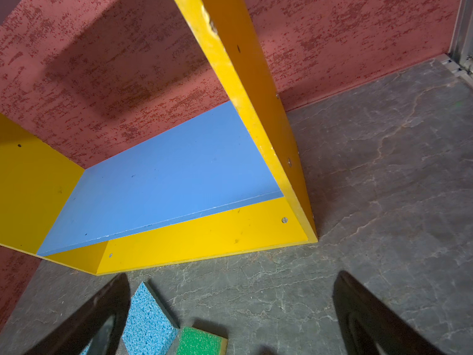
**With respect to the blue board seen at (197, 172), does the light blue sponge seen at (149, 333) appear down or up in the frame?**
Down.

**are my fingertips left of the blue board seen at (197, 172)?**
No.

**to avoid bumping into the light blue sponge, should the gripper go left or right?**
Right.

